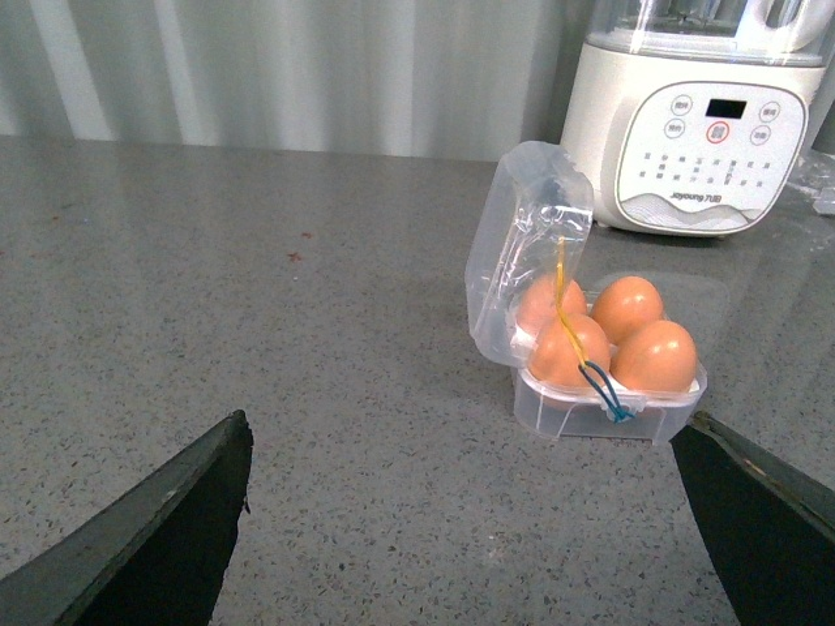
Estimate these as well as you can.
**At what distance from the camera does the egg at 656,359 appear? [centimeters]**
The camera is 25.6 centimeters from the egg at 656,359.

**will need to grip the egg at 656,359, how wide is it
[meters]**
That'd be about 0.039 meters.

